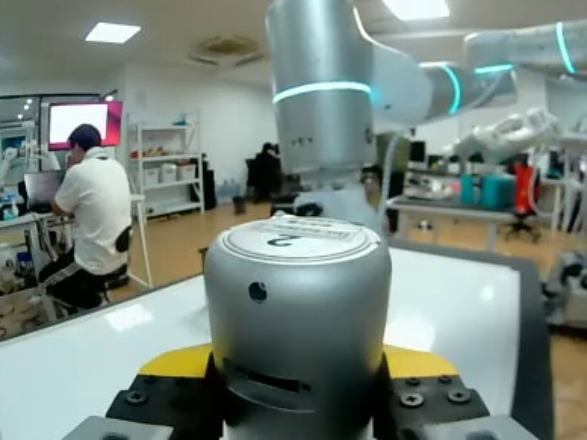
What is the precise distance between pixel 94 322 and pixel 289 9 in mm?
521

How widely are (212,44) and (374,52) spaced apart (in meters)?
4.475

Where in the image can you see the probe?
[297,334]

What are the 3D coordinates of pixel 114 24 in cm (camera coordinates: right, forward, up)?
(-208.7, 275.2, 221.0)

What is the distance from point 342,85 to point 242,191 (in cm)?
604.2

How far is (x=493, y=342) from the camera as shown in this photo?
14.65 inches

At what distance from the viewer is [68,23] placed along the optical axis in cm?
244.8

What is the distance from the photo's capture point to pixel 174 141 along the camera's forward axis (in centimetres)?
513.2

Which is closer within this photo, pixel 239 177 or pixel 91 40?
pixel 91 40

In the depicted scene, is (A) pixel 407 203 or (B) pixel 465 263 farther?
(A) pixel 407 203

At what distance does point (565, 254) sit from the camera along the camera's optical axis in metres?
1.731

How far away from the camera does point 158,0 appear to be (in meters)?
2.485

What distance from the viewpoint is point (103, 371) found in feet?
1.070

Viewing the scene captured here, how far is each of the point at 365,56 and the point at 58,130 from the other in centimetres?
239.5

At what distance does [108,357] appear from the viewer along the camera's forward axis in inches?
13.97

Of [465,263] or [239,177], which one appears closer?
[465,263]

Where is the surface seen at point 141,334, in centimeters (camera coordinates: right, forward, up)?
(-22.9, 42.2, -17.4)

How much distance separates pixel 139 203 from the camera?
2.088 metres
